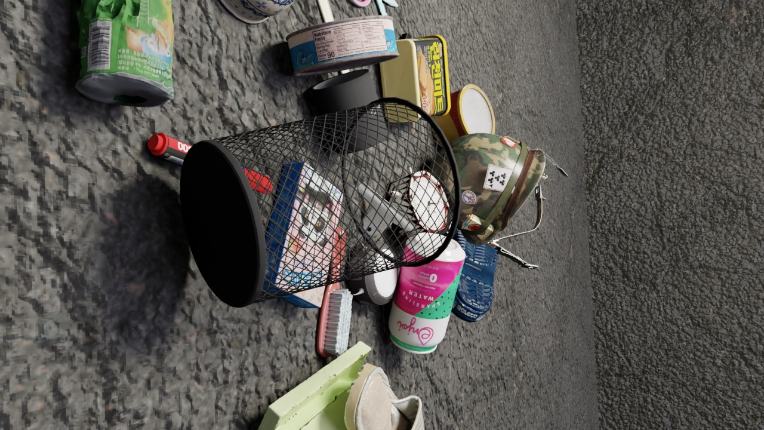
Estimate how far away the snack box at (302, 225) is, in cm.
64.5
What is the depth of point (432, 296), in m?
0.770
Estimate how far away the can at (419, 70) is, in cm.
87.9
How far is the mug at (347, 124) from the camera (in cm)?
72.5
